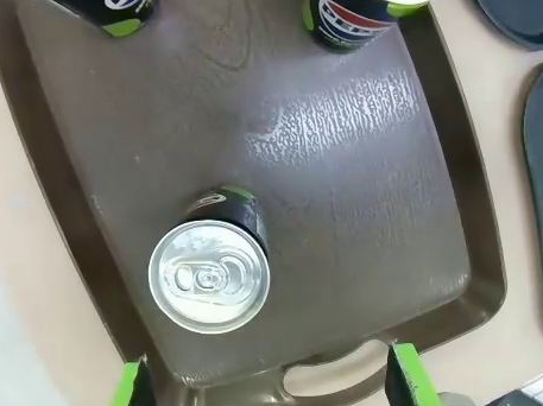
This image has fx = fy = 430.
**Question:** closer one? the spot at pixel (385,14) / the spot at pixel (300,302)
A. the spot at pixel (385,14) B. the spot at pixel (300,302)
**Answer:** A

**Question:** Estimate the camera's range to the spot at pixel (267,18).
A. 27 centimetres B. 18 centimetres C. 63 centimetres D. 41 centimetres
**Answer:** A

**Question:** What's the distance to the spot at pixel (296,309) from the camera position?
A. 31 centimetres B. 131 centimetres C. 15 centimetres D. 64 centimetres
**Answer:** A

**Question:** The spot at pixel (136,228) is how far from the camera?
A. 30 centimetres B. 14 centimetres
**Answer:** A

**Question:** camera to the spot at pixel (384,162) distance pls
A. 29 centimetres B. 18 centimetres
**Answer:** A

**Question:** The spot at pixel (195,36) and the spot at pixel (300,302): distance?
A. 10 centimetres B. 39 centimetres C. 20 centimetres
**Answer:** C

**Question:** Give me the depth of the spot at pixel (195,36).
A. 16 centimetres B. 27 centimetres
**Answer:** B

